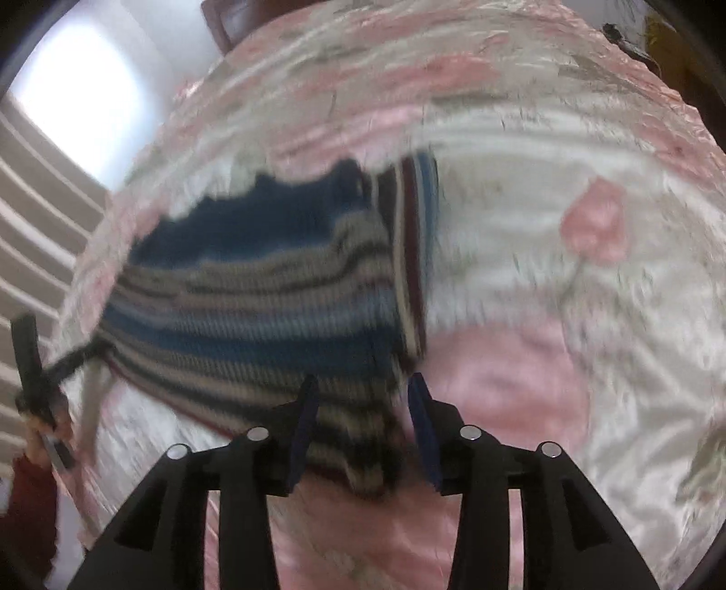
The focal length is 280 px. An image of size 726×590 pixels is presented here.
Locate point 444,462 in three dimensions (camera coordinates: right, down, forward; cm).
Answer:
(2.4, 4.5, 7.0)

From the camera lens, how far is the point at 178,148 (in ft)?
1.744

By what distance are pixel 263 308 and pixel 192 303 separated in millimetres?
103

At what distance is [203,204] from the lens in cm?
35.2

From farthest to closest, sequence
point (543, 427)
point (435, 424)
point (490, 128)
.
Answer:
point (490, 128)
point (543, 427)
point (435, 424)

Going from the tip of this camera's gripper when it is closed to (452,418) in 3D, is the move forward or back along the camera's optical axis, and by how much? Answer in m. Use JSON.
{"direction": "back", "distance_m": 0.044}

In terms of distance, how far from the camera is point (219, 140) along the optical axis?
17.54 inches

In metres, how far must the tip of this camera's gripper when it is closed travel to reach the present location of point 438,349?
0.056

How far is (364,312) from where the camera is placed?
0.588 ft

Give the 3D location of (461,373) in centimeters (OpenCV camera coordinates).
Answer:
(5.6, 3.7, 14.8)

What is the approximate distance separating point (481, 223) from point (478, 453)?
16.6 cm

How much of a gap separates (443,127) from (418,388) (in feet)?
0.845

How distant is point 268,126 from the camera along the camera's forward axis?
1.296 feet

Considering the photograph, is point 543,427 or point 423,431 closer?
point 423,431

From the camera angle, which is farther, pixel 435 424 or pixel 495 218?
pixel 495 218

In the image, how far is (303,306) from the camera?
0.207 m

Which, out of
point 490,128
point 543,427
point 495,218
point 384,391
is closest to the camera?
point 543,427

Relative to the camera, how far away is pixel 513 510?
10.1 centimetres

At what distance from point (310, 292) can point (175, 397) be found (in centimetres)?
17.8

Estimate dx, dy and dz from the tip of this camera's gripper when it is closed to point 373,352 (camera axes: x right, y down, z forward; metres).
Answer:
(0.005, -0.009, 0.040)

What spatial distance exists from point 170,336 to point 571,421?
356mm

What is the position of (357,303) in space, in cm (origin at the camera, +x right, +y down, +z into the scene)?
(-0.4, -0.3, 18.4)

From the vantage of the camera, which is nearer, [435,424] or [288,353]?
[435,424]

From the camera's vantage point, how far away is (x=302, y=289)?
0.212 metres

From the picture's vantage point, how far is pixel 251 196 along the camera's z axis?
1.019 feet

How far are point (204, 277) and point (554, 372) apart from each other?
0.311 metres

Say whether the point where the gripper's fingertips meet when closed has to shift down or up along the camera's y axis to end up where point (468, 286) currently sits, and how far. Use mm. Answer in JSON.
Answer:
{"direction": "up", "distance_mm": 51}
